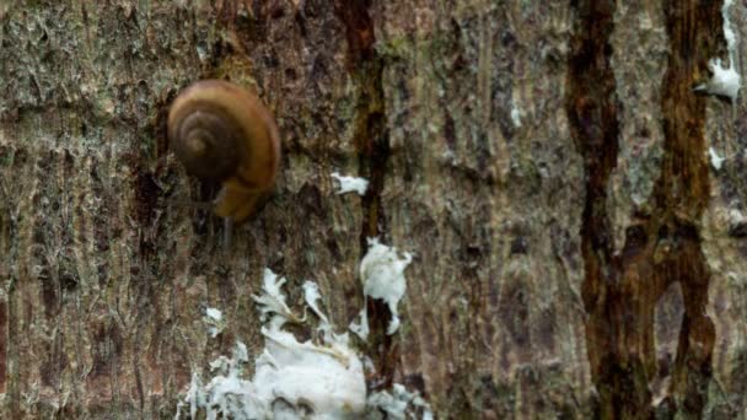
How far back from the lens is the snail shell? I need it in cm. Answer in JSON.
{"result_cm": 16}
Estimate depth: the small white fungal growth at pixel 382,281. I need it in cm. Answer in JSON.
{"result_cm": 16}
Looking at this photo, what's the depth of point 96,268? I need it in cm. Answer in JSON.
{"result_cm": 17}
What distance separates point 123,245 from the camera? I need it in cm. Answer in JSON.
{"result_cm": 17}
